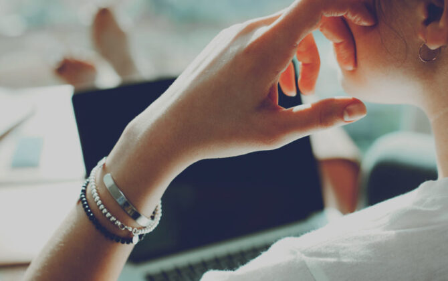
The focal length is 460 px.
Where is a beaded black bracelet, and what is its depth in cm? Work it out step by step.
Position in the image: (101, 227)
Edge pixels: (79, 197), (134, 244)
Span in pixels = sqrt((134 - 79)^2 + (244 - 197)^2) = 72 px
Physical span: about 5.6 cm
Distance from the camera = focal length * physical span / span in pixels = 460 * 5.6 / 72 = 35.8 cm
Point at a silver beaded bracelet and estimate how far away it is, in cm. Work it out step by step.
Position in the image: (112, 217)
Edge pixels: (89, 178), (151, 231)
Span in pixels = sqrt((151 - 89)^2 + (231 - 178)^2) = 82 px
Physical span: about 6.5 cm
Distance from the camera = focal length * physical span / span in pixels = 460 * 6.5 / 82 = 36.5 cm
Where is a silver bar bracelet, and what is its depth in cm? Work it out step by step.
Position in the image: (124, 201)
Edge pixels: (103, 177), (146, 226)
Span in pixels = sqrt((146 - 103)^2 + (226 - 177)^2) = 65 px
Physical span: about 5.0 cm
Distance from the camera = focal length * physical span / span in pixels = 460 * 5.0 / 65 = 35.4 cm
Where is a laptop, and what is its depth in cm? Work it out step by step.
Position in the image: (208, 193)
Edge pixels: (80, 136), (309, 231)
Span in pixels = sqrt((309 - 80)^2 + (231 - 136)^2) = 248 px
Physical span: about 26.4 cm
Distance from the camera = focal length * physical span / span in pixels = 460 * 26.4 / 248 = 49.0 cm
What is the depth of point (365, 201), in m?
0.600
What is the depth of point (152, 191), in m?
0.358
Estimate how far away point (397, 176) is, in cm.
58.5
